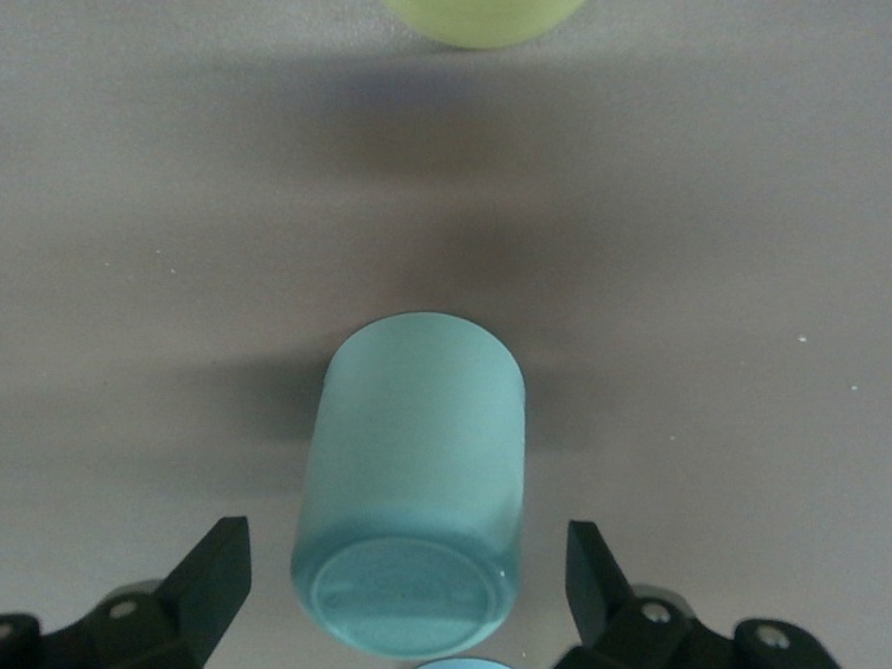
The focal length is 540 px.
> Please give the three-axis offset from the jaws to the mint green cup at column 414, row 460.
The arm brings its fingertips to the mint green cup at column 414, row 460 by translating the gripper 2 mm right, 34 mm up and 30 mm back.
